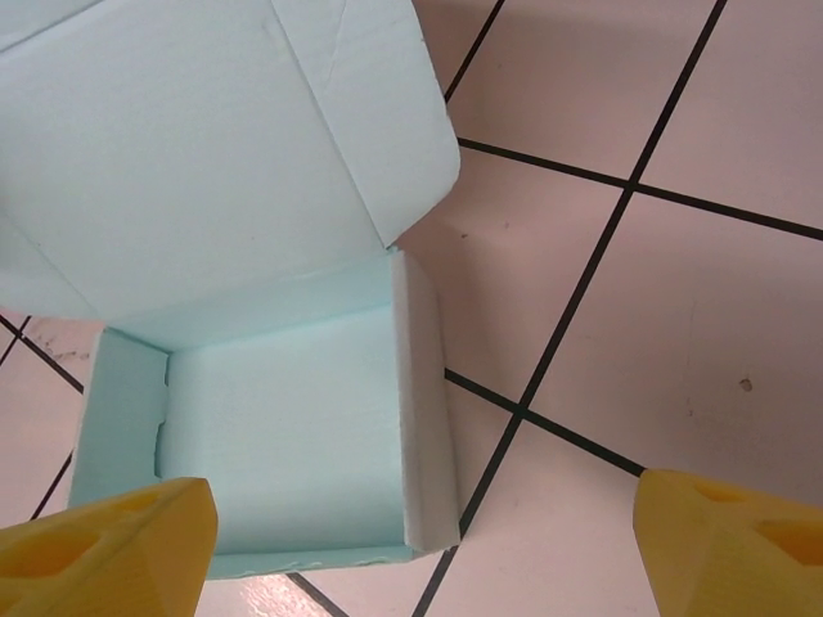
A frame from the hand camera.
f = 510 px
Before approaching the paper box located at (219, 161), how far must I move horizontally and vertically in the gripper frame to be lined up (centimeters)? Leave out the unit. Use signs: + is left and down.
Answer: [6, -4]
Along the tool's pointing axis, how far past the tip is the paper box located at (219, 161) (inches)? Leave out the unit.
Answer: 4
